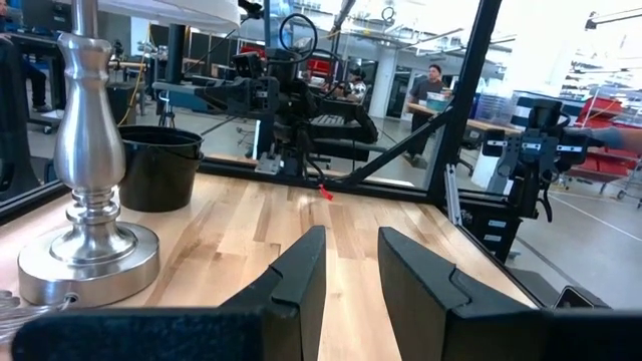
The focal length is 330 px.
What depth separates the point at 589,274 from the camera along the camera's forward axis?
7.895ft

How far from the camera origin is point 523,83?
4088 mm

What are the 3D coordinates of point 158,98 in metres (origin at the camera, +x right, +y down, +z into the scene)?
(-0.587, -0.302, 1.150)

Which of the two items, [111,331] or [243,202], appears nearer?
[111,331]

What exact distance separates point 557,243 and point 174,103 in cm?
326.2

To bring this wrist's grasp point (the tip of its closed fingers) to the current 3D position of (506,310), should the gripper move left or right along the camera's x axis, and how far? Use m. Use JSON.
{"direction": "right", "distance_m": 0.022}

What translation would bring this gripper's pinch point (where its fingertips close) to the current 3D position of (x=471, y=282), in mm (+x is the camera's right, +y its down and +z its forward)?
(21, 2, -42)

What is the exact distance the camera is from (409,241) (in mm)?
92

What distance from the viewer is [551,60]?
4.00 meters

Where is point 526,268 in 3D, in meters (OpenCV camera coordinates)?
(1.465, 0.613, 2.332)

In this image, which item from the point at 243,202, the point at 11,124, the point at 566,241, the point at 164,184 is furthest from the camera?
the point at 566,241

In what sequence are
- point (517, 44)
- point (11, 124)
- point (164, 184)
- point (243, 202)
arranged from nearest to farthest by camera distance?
point (164, 184)
point (243, 202)
point (11, 124)
point (517, 44)

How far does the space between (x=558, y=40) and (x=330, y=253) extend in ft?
15.94

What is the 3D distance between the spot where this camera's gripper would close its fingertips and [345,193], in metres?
0.69

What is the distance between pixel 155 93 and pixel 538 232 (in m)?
3.34

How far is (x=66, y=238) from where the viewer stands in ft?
1.09

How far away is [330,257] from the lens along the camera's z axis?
49.1 centimetres

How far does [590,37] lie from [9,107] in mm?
5881

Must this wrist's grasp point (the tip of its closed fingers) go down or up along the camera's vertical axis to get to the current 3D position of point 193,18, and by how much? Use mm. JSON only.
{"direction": "up", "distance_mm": 162}

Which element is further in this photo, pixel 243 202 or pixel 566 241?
pixel 566 241

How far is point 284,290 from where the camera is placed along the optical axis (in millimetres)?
64

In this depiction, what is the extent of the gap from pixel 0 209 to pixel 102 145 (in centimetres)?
25.9

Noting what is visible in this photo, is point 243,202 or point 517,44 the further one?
point 517,44

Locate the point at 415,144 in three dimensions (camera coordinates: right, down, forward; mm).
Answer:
(227, -96, 804)

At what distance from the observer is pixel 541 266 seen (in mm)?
2406

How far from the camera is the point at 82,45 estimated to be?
27.7 centimetres

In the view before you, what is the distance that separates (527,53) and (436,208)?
423.9 cm
